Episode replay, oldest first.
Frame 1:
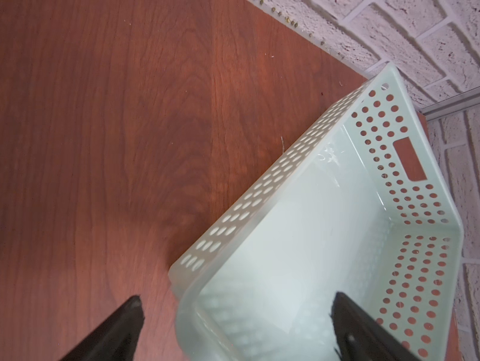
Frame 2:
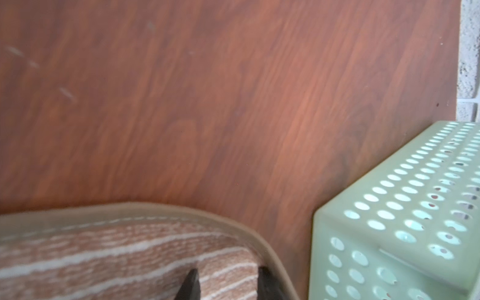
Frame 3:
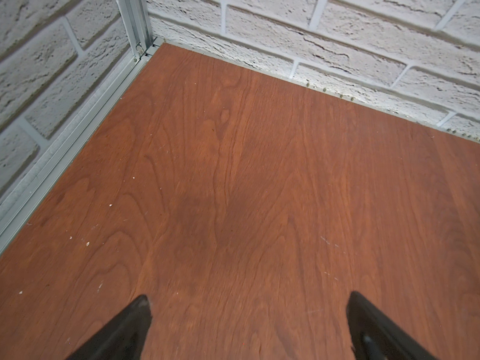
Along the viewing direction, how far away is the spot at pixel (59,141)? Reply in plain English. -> The scene depth at the spot at pixel (59,141) is 292 mm.
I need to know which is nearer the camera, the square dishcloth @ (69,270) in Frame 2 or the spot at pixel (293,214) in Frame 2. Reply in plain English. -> The square dishcloth @ (69,270) in Frame 2 and the spot at pixel (293,214) in Frame 2 differ in depth, and the closer of them is the square dishcloth @ (69,270) in Frame 2.
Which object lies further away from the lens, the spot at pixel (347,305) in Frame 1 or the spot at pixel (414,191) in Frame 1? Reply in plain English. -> Depth comparison of the spot at pixel (347,305) in Frame 1 and the spot at pixel (414,191) in Frame 1: the farther is the spot at pixel (414,191) in Frame 1.
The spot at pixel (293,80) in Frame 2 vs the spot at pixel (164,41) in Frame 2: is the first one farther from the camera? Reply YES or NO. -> YES
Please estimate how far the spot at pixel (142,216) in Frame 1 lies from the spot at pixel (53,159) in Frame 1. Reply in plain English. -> The straight-line distance between the spot at pixel (142,216) in Frame 1 and the spot at pixel (53,159) in Frame 1 is 68 mm.
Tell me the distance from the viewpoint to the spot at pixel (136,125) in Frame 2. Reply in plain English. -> The spot at pixel (136,125) in Frame 2 appears at a camera distance of 70 mm.
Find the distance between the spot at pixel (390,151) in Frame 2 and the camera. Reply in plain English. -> In camera coordinates, the spot at pixel (390,151) in Frame 2 has a depth of 228 mm.
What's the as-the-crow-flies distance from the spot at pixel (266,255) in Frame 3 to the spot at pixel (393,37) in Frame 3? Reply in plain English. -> As the crow flies, the spot at pixel (266,255) in Frame 3 to the spot at pixel (393,37) in Frame 3 is 364 mm.
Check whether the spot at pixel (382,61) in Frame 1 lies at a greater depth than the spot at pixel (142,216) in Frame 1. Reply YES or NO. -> YES
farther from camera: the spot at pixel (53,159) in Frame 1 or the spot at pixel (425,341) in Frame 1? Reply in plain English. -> When the spot at pixel (53,159) in Frame 1 and the spot at pixel (425,341) in Frame 1 are compared by camera distance, the farther is the spot at pixel (425,341) in Frame 1.
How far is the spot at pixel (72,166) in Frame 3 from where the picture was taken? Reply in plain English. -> The spot at pixel (72,166) in Frame 3 lies at roughly 244 mm from the camera.
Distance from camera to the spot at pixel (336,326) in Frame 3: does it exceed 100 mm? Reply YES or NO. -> YES
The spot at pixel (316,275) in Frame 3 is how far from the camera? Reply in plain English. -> The distance between the lens and the spot at pixel (316,275) in Frame 3 is 213 mm.
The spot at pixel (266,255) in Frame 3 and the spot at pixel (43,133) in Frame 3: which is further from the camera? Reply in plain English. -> Comparing the spot at pixel (43,133) in Frame 3 and the spot at pixel (266,255) in Frame 3, the more distant object is the spot at pixel (43,133) in Frame 3.
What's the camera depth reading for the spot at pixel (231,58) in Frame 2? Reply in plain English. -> Looking through the camera, the spot at pixel (231,58) in Frame 2 is about 86 mm away.
